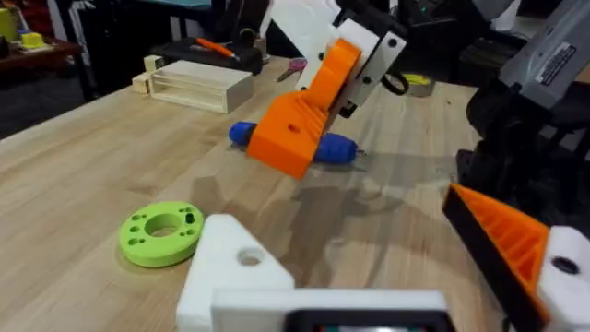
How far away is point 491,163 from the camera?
0.439 metres

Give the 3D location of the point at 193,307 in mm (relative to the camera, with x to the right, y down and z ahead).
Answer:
(-33, 45, 111)

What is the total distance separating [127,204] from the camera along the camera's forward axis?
0.424 metres

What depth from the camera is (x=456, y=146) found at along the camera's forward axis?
1.964 ft

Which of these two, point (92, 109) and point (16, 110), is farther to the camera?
point (16, 110)

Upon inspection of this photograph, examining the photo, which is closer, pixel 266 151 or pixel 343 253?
pixel 266 151

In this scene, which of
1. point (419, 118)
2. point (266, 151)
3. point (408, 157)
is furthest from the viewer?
point (419, 118)

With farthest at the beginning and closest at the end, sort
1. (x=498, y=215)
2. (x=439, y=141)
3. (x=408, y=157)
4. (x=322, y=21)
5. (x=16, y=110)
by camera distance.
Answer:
(x=16, y=110) > (x=439, y=141) > (x=408, y=157) > (x=322, y=21) > (x=498, y=215)

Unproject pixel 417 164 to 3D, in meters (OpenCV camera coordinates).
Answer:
(0.201, -0.008, 0.540)

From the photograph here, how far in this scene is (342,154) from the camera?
1.639 ft

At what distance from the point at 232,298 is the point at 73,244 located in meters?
0.348

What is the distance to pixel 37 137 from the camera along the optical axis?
549 millimetres

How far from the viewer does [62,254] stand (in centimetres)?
35.1

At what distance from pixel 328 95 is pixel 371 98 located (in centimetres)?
57.8

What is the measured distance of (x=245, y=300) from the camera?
97 millimetres

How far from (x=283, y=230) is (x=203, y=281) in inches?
11.09

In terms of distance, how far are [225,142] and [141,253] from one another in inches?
10.60

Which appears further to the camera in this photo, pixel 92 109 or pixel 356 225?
pixel 92 109

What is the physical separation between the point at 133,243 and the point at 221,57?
0.539 metres

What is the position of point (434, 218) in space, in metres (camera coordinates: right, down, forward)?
(0.184, 0.063, 0.433)

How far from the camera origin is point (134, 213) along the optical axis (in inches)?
14.99

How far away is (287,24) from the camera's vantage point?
1.160 feet

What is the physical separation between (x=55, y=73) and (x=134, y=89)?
3.083 m
